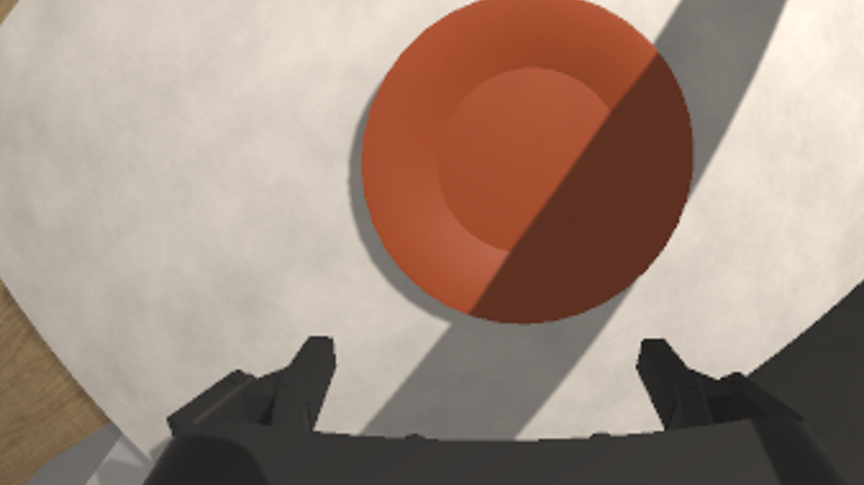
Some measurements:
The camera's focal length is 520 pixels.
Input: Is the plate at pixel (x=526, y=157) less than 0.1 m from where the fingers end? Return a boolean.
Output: False
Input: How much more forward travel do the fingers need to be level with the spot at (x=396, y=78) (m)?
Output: About 0.143 m
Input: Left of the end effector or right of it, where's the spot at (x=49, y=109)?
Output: Left
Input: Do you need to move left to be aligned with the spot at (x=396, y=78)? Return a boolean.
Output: True
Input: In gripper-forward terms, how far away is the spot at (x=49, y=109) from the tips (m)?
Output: About 0.148 m
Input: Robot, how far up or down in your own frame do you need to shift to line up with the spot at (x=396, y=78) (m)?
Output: 0.070 m up
